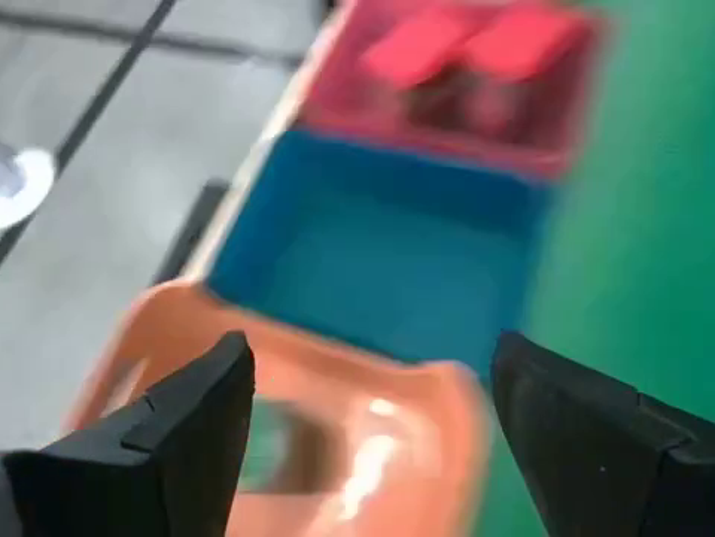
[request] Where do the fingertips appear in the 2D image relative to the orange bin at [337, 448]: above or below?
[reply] above
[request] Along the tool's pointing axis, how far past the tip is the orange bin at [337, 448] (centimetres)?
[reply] approximately 14.9 cm
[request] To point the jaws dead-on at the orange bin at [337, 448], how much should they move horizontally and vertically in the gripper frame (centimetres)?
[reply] 0.4 cm left; 15.0 cm down
